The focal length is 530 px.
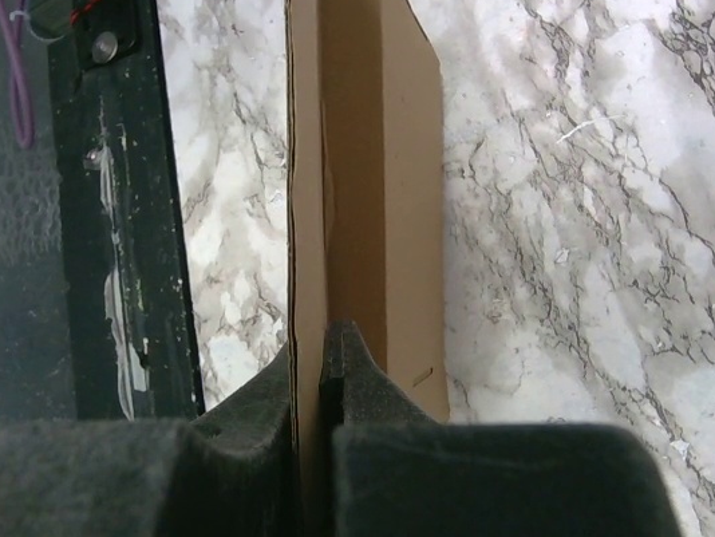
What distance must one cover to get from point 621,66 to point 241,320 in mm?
310

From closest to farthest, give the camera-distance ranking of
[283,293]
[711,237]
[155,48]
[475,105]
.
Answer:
1. [711,237]
2. [475,105]
3. [283,293]
4. [155,48]

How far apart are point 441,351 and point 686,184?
173mm

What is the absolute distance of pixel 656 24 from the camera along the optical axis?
0.318 m

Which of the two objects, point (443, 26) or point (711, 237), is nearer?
point (711, 237)

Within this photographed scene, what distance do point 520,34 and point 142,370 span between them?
1.246 feet

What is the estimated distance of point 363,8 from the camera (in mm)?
191

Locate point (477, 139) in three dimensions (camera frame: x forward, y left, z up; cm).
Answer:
(35.0, -8.0, 8.5)

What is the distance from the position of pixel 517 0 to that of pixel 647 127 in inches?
4.78

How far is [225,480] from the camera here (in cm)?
4.2

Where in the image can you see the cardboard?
(305,181)

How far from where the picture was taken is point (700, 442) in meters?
0.290

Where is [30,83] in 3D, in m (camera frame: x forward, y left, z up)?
(0.514, 0.326, 0.184)

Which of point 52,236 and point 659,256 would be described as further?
point 52,236

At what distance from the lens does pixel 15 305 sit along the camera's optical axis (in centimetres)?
48.8

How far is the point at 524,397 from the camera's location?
324mm

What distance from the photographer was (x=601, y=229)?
318 mm

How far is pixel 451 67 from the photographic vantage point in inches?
14.24
